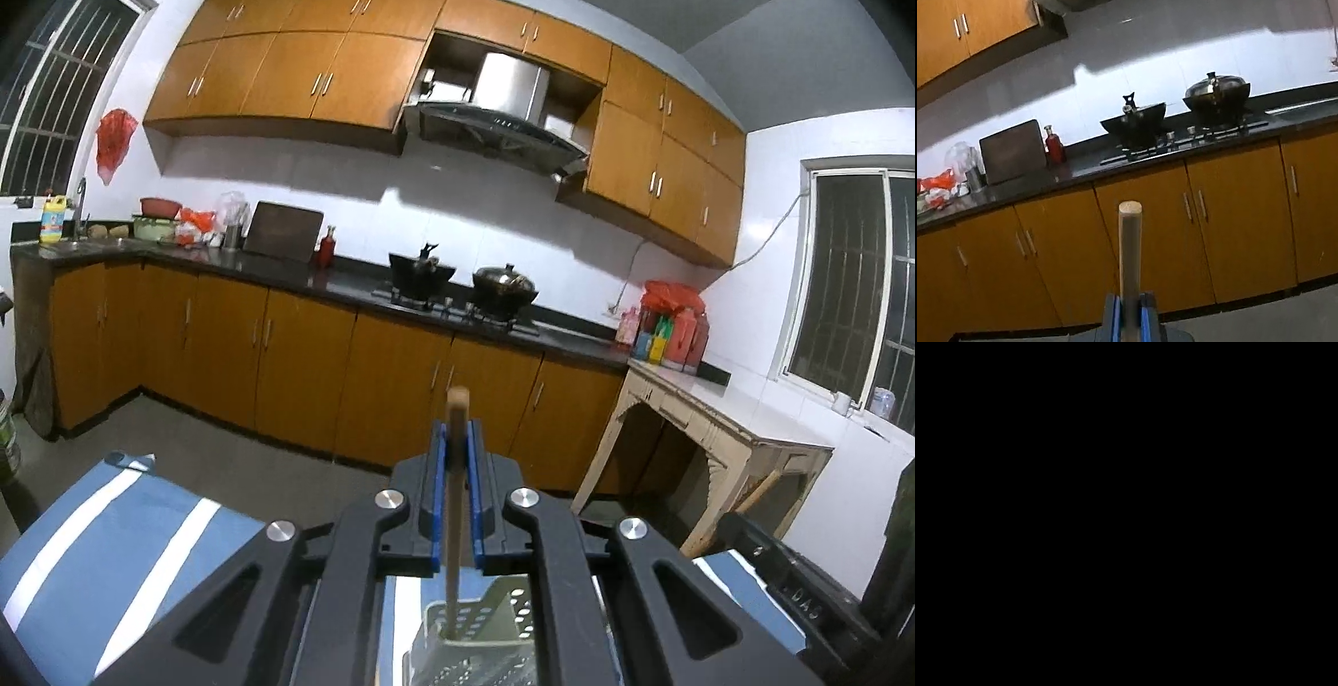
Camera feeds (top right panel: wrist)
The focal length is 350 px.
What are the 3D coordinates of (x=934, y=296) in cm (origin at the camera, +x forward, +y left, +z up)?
(170.0, 113.0, -69.3)

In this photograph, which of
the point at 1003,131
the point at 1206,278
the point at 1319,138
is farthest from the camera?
the point at 1003,131

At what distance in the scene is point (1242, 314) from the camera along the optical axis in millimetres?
1389

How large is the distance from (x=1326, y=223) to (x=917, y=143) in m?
2.553

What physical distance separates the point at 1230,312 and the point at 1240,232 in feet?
1.309

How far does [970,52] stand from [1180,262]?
1.449 meters

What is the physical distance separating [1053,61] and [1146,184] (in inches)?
39.82

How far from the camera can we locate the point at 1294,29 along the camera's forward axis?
64.97 inches

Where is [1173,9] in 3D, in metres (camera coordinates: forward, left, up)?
(1.751, -0.244, 0.890)

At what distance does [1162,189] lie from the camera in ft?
4.485

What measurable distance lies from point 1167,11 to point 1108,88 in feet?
1.779

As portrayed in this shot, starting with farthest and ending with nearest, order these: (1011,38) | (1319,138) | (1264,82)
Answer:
(1264,82)
(1011,38)
(1319,138)

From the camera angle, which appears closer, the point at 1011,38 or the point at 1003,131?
the point at 1011,38

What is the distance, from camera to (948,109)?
6.889 ft

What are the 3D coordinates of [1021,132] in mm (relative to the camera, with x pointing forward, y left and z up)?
(1994, 626, 238)

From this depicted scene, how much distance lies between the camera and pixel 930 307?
1.642 metres

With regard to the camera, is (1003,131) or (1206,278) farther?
(1003,131)

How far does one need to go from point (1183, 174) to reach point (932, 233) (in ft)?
4.330

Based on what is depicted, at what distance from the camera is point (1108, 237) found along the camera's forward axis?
4.745 feet

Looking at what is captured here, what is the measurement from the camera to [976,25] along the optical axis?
5.110 ft

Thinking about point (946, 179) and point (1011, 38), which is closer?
point (1011, 38)

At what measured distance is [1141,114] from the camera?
1.490 m

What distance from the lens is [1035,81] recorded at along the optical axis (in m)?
1.963
